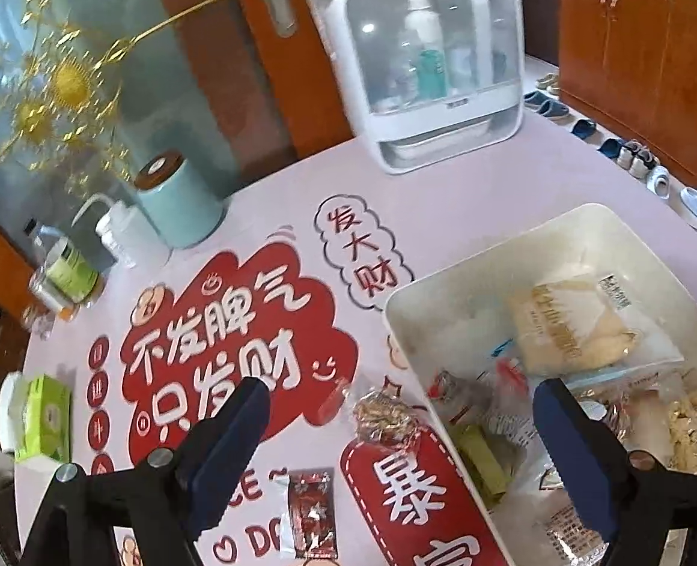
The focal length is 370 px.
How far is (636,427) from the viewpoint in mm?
201

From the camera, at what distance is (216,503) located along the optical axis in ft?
0.251

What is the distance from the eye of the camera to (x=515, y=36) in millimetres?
387

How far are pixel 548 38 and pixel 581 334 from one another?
2.926m

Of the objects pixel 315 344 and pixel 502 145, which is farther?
pixel 502 145

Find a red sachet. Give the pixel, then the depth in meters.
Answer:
[313,514], 0.286 meters

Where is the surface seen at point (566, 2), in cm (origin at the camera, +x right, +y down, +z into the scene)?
(110.0, -153.0, 128.3)

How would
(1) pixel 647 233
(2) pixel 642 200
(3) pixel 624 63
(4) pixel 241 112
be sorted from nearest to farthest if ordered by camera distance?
(1) pixel 647 233, (2) pixel 642 200, (4) pixel 241 112, (3) pixel 624 63

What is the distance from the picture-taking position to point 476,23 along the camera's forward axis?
367 millimetres

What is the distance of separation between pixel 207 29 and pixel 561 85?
2122mm

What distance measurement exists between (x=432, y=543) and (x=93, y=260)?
71.7 centimetres

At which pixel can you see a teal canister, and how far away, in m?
[176,200], 0.505 m

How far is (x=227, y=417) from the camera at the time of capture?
0.093m

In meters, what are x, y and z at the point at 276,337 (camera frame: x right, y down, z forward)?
(-0.083, 0.062, 0.418)

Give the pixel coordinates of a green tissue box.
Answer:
(41, 416)

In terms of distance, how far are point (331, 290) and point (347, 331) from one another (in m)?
0.061

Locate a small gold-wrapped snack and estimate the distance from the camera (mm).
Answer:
(385, 416), 302 mm

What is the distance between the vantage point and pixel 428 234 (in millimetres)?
449

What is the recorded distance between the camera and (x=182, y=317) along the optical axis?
0.481 meters

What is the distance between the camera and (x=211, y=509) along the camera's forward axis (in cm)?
7.3

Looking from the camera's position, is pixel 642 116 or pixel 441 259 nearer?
pixel 441 259
